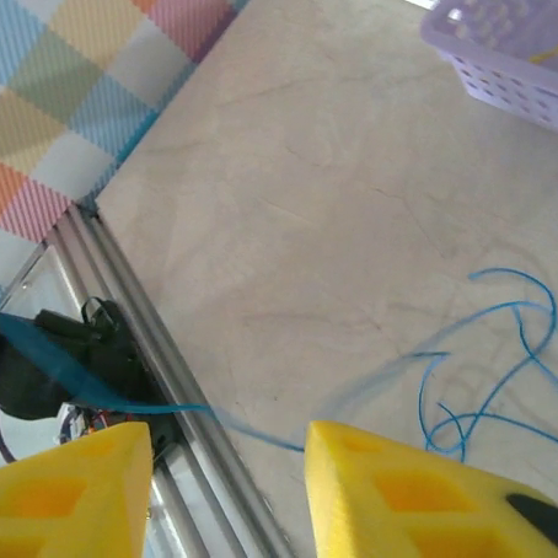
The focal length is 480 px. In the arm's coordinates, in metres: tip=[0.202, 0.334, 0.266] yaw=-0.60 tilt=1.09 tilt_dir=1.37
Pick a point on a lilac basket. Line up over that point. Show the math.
Lilac basket: at (502, 16)
Going straight down, the gripper lands at: (491, 496)
Error right in the image ≈ 0.089 m
Error up in the image ≈ 0.295 m
Image right, in the arm's axes = (cos(yaw), sin(yaw)) = (cos(-0.60), sin(-0.60)) = (0.825, -0.565)
Image up, in the arm's axes = (-sin(yaw), cos(yaw)) = (0.565, 0.825)
Move = error right × image right + error up × image up = 0.089 × (0.825, -0.565) + 0.295 × (0.565, 0.825) = (0.240, 0.193) m
Goal = tip + move = (0.202, 0.334) + (0.240, 0.193) = (0.442, 0.527) m
Distance to move = √(0.240² + 0.193²) = 0.308 m
Lined up already (within 0.02 m)? 0.308 ≥ 0.02, so no
